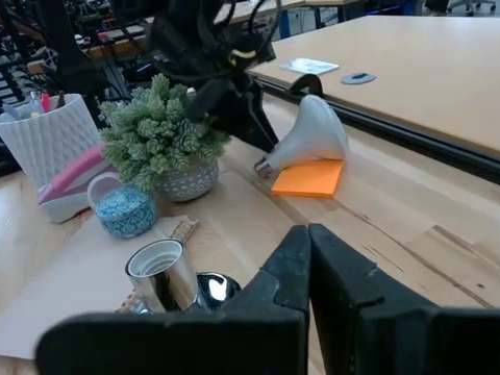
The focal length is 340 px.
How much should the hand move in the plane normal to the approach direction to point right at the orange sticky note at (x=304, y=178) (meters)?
Shift 0.02 meters right and 0.09 meters down.
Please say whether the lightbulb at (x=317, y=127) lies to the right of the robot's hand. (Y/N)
Y
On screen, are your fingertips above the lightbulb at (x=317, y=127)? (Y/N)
N.
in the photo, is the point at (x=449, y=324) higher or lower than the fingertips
In the photo, the point at (x=449, y=324) appears lower than the fingertips.
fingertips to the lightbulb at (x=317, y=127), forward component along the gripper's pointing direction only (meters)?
Around 0.31 meters forward.
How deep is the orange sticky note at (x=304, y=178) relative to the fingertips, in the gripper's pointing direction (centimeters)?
It's 30 centimeters.
